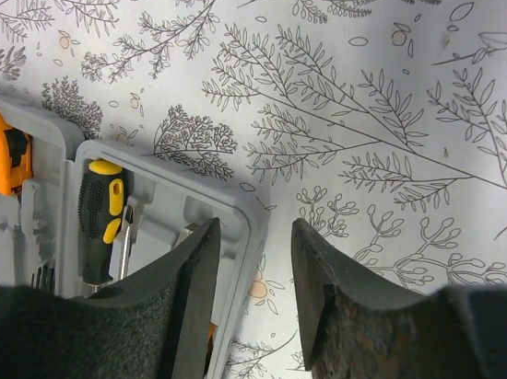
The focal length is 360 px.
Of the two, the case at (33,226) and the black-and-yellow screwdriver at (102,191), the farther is the case.
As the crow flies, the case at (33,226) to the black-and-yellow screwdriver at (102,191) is nine centimetres.
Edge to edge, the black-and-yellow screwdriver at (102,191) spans two centimetres.
